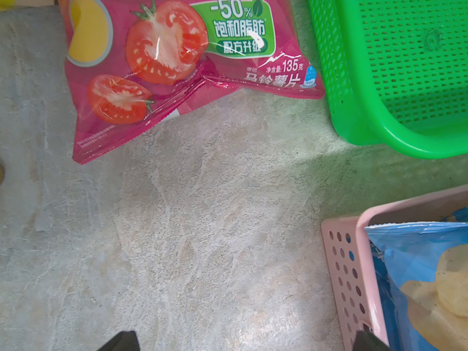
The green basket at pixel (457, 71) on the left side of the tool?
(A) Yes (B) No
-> B
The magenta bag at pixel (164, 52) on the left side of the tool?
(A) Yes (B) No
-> A
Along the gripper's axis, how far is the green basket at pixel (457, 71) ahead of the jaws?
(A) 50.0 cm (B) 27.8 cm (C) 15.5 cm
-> B
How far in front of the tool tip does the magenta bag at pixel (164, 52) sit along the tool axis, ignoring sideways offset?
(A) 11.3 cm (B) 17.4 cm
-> A
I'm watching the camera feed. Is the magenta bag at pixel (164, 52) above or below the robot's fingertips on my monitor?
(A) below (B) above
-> B
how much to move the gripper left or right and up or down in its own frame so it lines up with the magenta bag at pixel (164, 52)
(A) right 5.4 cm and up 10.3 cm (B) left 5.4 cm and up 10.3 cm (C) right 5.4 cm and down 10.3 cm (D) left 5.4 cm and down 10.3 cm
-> B
